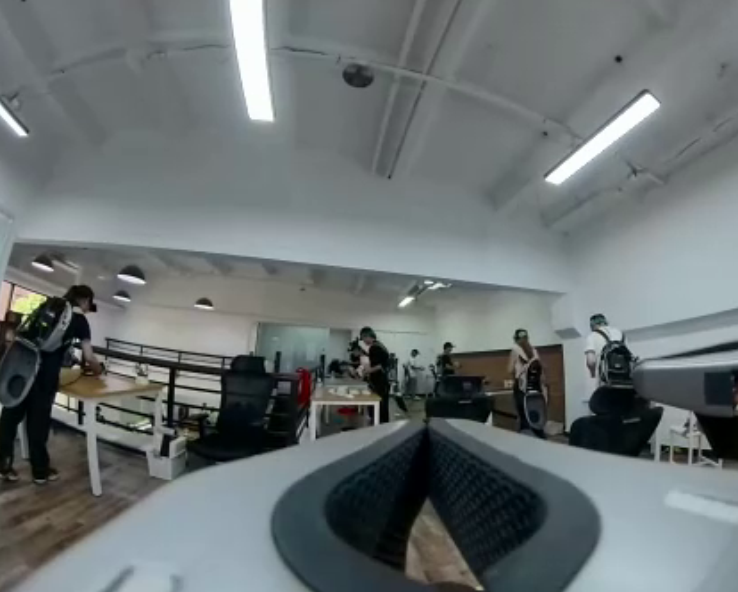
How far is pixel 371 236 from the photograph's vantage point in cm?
316.1

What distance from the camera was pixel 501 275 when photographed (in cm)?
330.8

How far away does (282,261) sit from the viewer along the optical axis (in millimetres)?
2958

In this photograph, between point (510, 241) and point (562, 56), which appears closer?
point (562, 56)

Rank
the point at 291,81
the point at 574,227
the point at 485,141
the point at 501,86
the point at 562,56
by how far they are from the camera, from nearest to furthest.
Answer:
the point at 562,56 → the point at 501,86 → the point at 291,81 → the point at 485,141 → the point at 574,227

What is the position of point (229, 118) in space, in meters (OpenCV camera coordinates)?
(-1.776, -2.095, 2.835)

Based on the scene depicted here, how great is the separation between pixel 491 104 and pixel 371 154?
1.614 metres

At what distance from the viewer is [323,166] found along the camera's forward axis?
10.681ft

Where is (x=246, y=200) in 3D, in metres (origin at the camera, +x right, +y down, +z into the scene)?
(-1.455, -1.094, 3.032)

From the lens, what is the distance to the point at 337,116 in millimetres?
2726

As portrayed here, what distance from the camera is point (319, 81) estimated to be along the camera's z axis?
2.284 meters

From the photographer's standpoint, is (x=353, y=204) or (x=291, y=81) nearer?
(x=291, y=81)

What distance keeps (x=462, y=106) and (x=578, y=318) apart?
129.77 inches

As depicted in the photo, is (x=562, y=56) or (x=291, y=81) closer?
(x=562, y=56)

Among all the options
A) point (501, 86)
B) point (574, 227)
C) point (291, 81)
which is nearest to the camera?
point (501, 86)

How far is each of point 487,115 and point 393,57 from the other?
1139 mm

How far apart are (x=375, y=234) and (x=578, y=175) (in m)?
2.756

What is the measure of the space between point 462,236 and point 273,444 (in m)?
3.341

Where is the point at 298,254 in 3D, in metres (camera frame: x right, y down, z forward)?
(-0.785, -0.459, 2.997)

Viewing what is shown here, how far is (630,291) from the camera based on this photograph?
7.911 ft

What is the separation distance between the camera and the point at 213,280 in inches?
234.60

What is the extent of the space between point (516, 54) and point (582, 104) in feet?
3.034

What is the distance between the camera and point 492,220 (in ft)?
11.459
